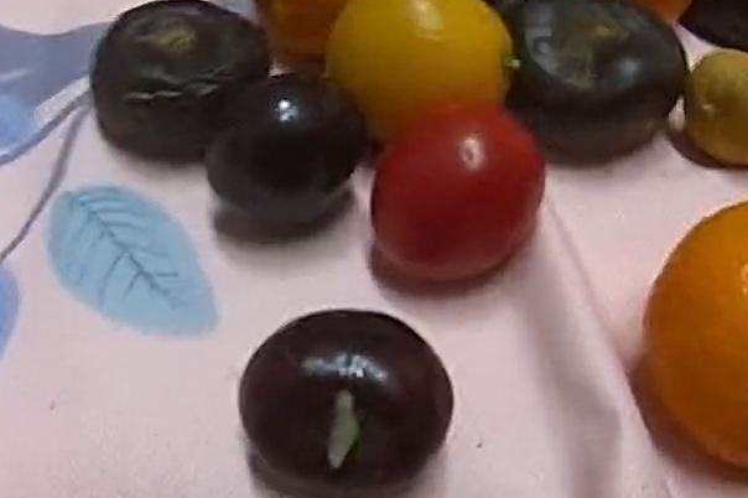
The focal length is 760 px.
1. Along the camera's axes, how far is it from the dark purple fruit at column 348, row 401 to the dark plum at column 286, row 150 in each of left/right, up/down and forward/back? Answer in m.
Left 0.01 m, up 0.04 m, forward 0.03 m.
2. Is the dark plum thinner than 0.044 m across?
Yes.
